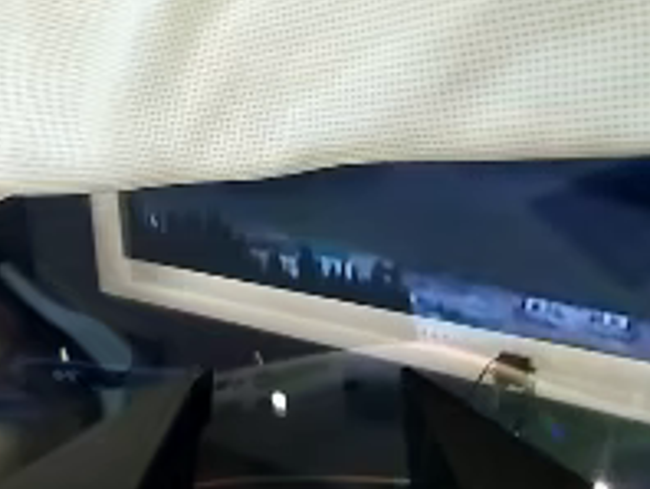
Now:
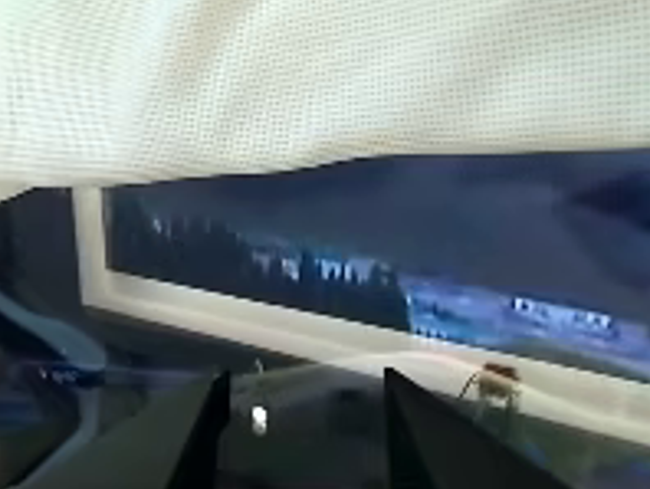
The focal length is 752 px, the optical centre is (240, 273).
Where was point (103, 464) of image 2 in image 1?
on the gripper
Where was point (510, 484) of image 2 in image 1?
on the gripper
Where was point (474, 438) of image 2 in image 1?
on the gripper
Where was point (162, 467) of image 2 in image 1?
on the gripper
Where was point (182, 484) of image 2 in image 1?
on the gripper
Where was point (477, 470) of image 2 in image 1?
on the gripper
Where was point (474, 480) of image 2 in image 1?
on the gripper
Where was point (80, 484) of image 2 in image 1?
on the gripper
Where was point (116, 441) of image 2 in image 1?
on the gripper
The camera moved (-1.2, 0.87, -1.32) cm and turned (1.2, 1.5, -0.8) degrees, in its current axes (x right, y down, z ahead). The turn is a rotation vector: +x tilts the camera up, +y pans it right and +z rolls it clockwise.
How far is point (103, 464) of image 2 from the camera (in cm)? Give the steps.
In image 1: it moves with the camera, so can't triangulate
Depth by eye ≈ 11.5 cm
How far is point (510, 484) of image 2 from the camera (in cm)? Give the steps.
In image 1: it moves with the camera, so can't triangulate
Depth by eye ≈ 11.0 cm
